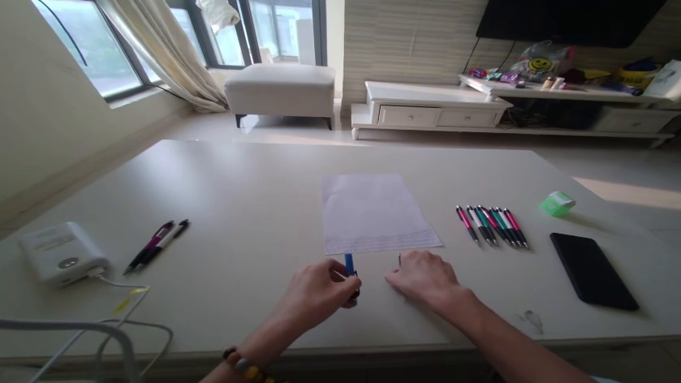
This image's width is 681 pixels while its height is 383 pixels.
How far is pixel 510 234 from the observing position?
0.471m

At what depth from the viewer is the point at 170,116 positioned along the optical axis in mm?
1932

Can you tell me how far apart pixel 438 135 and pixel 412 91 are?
46.8cm

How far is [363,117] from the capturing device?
187.8 centimetres

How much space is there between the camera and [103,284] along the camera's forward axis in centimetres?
39.1

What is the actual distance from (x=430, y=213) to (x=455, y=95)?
1745mm

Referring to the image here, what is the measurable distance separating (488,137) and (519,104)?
371 mm

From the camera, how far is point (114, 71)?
157.4cm

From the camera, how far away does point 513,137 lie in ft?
5.935

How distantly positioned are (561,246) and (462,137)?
166.9 centimetres

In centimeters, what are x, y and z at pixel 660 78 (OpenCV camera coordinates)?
(216.9, -101.3, 152.7)

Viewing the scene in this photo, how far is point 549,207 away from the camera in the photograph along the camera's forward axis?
1.723 ft

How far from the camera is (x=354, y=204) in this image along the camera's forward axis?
0.569m

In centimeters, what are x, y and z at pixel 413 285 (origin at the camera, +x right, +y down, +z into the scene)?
(9.3, 15.6, 31.5)

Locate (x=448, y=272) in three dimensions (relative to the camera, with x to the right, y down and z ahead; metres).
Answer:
(0.142, 0.140, 0.325)

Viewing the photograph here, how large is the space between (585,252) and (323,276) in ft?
1.577

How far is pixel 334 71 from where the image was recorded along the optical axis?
2102mm
